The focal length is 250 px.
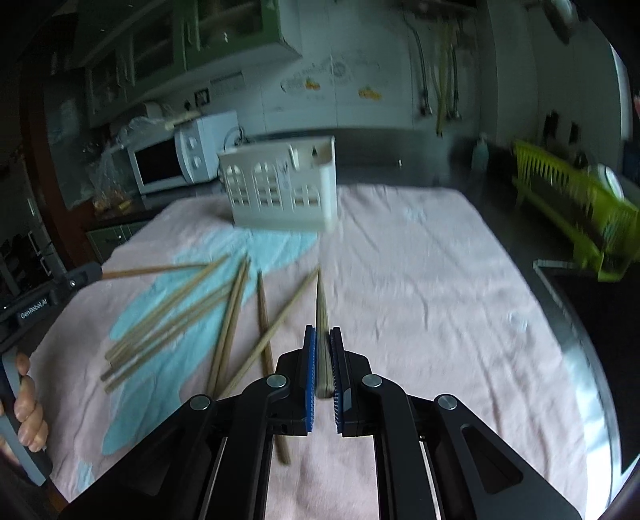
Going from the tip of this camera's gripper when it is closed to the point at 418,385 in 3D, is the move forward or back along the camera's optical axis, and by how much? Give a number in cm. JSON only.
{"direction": "forward", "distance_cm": 5.1}

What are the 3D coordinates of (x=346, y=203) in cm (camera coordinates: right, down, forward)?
(5.3, -13.8, 47.8)

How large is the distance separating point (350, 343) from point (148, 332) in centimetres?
24.2

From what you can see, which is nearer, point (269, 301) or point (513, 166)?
point (269, 301)

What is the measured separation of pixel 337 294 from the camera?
0.28 m

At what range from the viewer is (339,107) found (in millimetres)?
884

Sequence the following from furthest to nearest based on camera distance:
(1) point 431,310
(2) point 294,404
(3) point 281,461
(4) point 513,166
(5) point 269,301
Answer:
1. (4) point 513,166
2. (5) point 269,301
3. (1) point 431,310
4. (3) point 281,461
5. (2) point 294,404

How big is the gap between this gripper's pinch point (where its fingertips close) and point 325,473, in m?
0.11

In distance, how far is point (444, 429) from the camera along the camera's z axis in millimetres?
48

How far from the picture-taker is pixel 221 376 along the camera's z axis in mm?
198

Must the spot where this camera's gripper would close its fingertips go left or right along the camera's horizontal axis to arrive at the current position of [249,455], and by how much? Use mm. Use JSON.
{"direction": "left", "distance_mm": 17}

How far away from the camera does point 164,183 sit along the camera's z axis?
82.3 centimetres

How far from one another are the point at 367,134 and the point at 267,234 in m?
0.80

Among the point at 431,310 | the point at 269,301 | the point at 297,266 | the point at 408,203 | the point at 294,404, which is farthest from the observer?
the point at 408,203

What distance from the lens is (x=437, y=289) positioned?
26.7cm

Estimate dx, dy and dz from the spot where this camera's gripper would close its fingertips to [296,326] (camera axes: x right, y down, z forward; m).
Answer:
(-0.024, 0.019, 0.117)

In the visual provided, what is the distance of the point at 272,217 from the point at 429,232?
260 mm

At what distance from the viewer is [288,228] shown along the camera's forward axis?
400 mm

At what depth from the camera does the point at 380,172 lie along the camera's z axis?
2.342ft

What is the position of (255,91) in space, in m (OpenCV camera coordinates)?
(-0.288, -0.816, 0.868)

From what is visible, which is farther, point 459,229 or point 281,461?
point 459,229

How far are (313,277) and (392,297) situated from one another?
99mm

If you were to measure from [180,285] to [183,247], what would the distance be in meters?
0.12

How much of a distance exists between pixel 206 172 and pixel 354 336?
822mm

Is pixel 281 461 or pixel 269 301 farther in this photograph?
pixel 269 301

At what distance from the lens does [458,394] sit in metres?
0.17

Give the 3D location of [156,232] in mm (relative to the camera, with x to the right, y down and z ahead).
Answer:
(-378, -92, 476)
